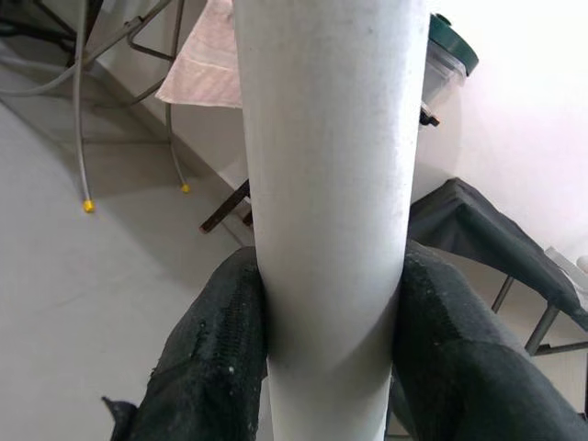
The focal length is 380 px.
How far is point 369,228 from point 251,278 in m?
0.03

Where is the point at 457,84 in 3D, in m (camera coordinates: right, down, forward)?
(0.504, -0.440, 1.170)

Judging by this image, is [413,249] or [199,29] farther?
[199,29]

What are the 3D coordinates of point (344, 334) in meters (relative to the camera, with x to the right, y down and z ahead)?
(0.009, 0.022, 0.073)

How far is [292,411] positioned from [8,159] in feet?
3.71

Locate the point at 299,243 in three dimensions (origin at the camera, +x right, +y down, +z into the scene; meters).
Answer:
(0.000, 0.004, 0.066)

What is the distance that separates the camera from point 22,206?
0.88m

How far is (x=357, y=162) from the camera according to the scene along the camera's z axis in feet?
0.20

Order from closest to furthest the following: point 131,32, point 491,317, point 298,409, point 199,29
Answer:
point 491,317 < point 298,409 < point 199,29 < point 131,32

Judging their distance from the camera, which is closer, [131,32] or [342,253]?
[342,253]

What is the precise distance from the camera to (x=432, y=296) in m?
0.07

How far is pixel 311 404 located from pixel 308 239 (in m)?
0.04

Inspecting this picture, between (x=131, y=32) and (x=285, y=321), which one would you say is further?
(x=131, y=32)

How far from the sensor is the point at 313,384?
81 mm

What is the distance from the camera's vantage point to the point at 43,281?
819 mm

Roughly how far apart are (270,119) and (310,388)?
2.28 inches

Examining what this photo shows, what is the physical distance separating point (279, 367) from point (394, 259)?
0.120 feet

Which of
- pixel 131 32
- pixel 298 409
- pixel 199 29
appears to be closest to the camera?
pixel 298 409

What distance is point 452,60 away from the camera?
1.02m

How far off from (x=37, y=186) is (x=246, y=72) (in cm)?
108.2

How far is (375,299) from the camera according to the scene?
0.237 ft

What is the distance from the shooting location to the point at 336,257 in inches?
2.61

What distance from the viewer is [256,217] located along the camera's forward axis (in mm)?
73
